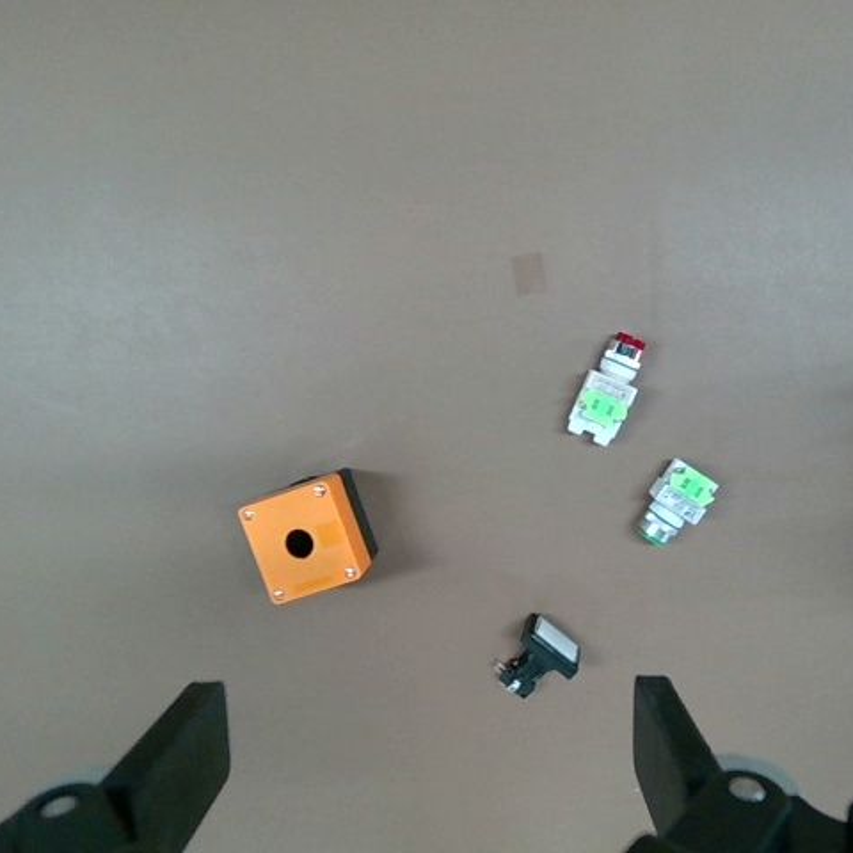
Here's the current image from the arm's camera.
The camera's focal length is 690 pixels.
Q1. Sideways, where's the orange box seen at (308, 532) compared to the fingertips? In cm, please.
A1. 11.3 left

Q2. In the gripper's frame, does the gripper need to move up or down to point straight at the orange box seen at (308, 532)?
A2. down

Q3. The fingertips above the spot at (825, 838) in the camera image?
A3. yes

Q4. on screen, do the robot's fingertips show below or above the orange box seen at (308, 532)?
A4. below

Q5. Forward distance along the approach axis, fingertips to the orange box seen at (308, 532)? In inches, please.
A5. 13.1

